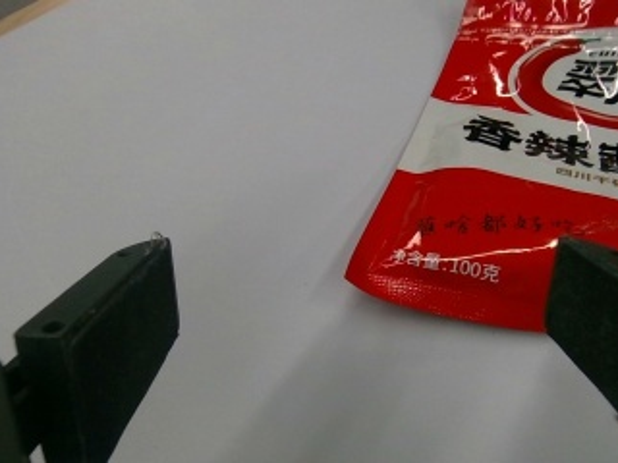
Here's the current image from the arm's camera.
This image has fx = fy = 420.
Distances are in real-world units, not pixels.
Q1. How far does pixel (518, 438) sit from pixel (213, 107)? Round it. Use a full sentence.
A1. distance from pixel (213, 107) to pixel (518, 438) is roughly 21 cm

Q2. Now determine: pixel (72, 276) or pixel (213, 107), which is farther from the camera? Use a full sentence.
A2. Ranking pixel (72, 276) and pixel (213, 107) by depth, the farther comes out as pixel (213, 107).

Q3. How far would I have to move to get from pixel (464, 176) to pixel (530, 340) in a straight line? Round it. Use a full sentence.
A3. The real-world distance between pixel (464, 176) and pixel (530, 340) is approximately 7 cm.

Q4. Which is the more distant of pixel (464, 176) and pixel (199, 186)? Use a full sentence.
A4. Looking at pixel (464, 176) and pixel (199, 186), the one further back is pixel (199, 186).

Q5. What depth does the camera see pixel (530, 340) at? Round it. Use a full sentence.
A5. The scene depth at pixel (530, 340) is 14 cm.

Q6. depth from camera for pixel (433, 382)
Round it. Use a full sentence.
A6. In this image, the depth of pixel (433, 382) is roughly 14 cm.

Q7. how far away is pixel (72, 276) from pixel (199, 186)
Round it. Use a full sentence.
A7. Going straight from pixel (199, 186) to pixel (72, 276) covers 7 cm.

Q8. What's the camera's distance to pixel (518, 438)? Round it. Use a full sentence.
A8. The estimated depth of pixel (518, 438) from the camera is 13 cm.

